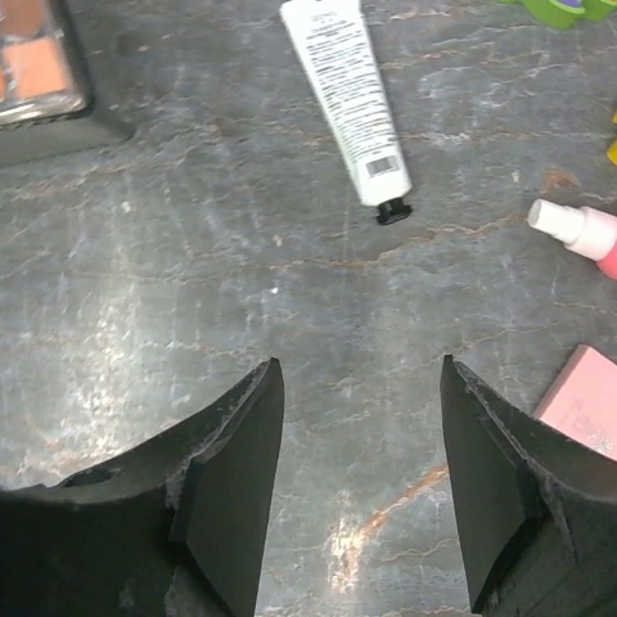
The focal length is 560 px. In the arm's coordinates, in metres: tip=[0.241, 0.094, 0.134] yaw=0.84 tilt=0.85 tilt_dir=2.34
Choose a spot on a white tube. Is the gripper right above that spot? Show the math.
White tube: at (330, 70)
Where the gripper would land: (342, 334)
Offset right in the picture ≈ -0.006 m
Offset up in the picture ≈ 0.124 m
Picture right, in the arm's axes = (cos(yaw), sin(yaw)) = (cos(0.84), sin(0.84)) = (0.667, 0.745)
Picture up, in the arm's axes = (-sin(yaw), cos(yaw)) = (-0.745, 0.667)
Move = offset right × picture right + offset up × picture up = -0.006 × (0.667, 0.745) + 0.124 × (-0.745, 0.667) = (-0.096, 0.078) m
Target = tip + move = (0.241, 0.094) + (-0.096, 0.078) = (0.145, 0.172) m
Distance to move = √((-0.096)² + 0.078²) = 0.124 m
Lined up (within 0.02 m)? 0.124 ≥ 0.02, so no
